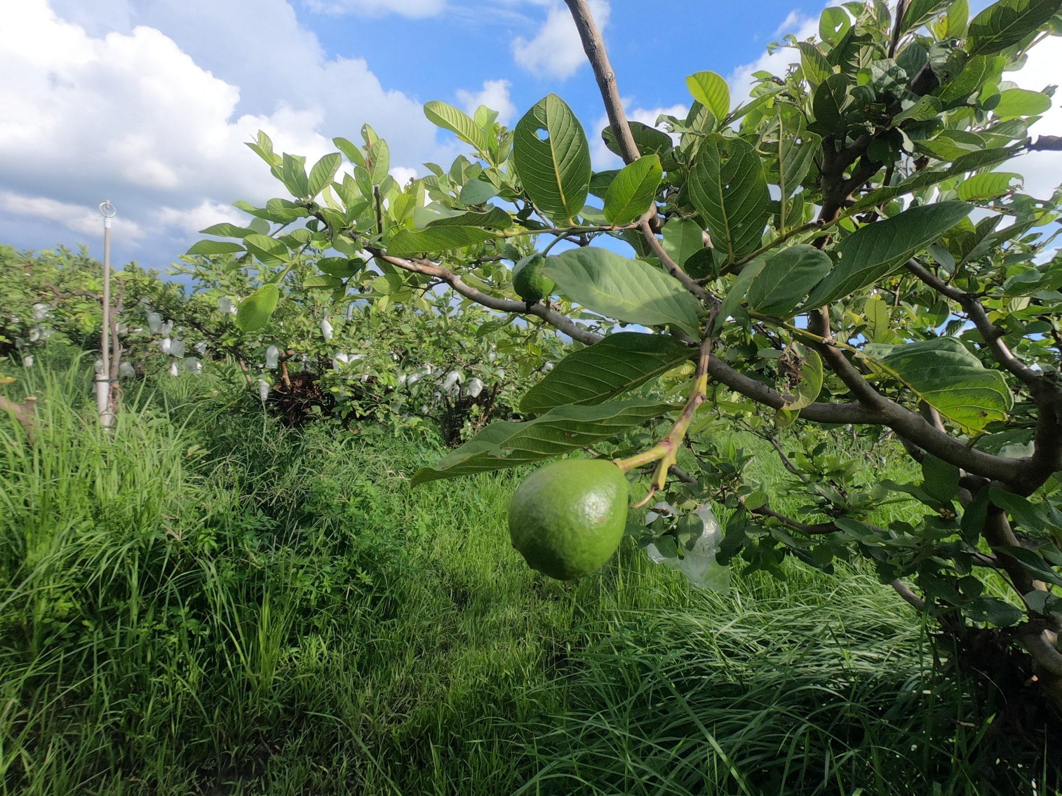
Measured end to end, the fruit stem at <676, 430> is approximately 8 centimeters.
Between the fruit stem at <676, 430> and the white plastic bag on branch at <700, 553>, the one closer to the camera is the fruit stem.
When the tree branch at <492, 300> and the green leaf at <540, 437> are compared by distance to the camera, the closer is the green leaf.
